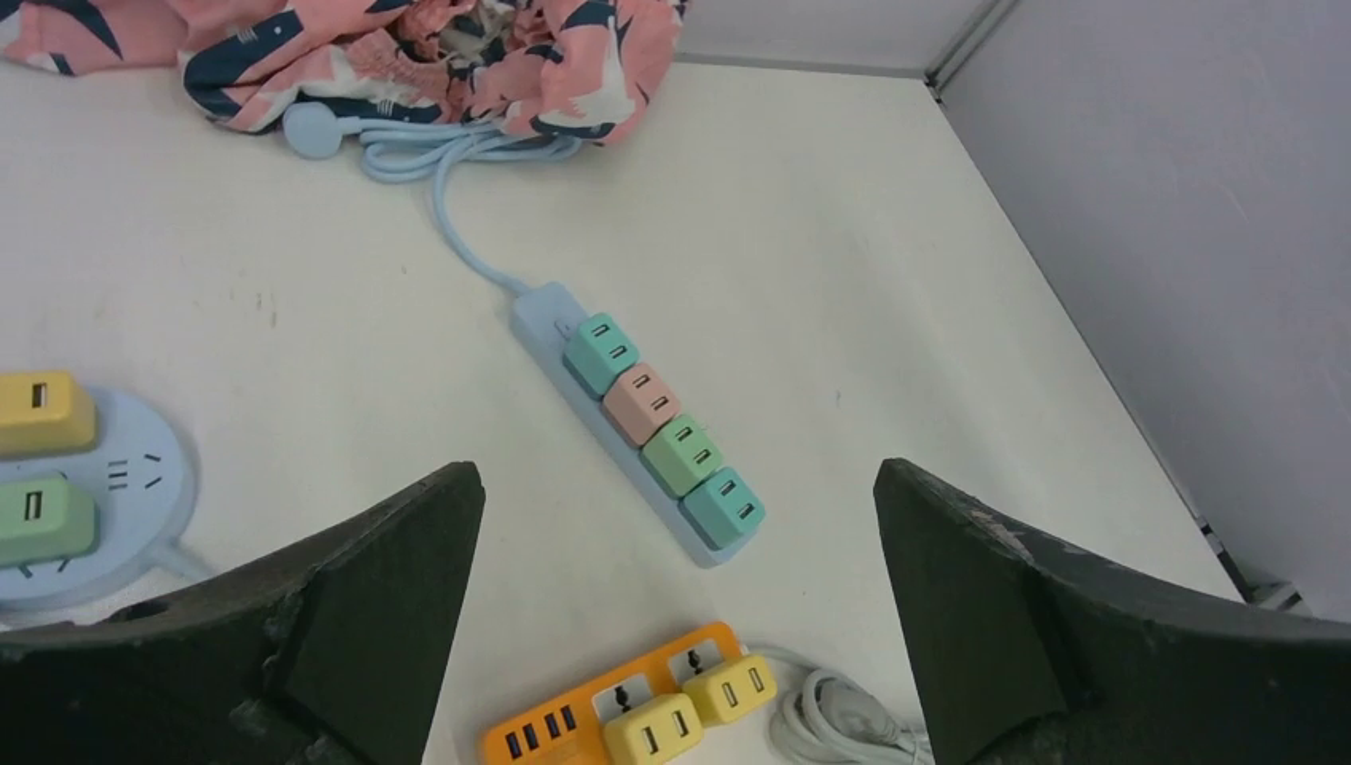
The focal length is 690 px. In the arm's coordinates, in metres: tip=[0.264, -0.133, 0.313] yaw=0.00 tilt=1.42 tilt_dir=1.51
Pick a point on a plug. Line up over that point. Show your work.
Plug: at (43, 399)
Spot straight below the gripper: (493, 664)
Offset right in the picture ≈ -0.221 m
Offset up in the picture ≈ 0.092 m
Picture right, in the arm's axes = (cos(yaw), sin(yaw)) = (cos(0.00), sin(0.00)) = (1.000, 0.000)
Picture up, in the arm's axes = (-sin(yaw), cos(yaw)) = (0.000, 1.000)
Move = offset right × picture right + offset up × picture up = -0.221 × (1.000, 0.000) + 0.092 × (0.000, 1.000) = (-0.221, 0.092) m
Goal = tip + move = (0.264, -0.133) + (-0.221, 0.092) = (0.043, -0.041) m
Distance to move = √((-0.221)² + 0.092²) = 0.239 m
Lined up to begin with (within 0.02 m)? 0.239 ≥ 0.02, so no
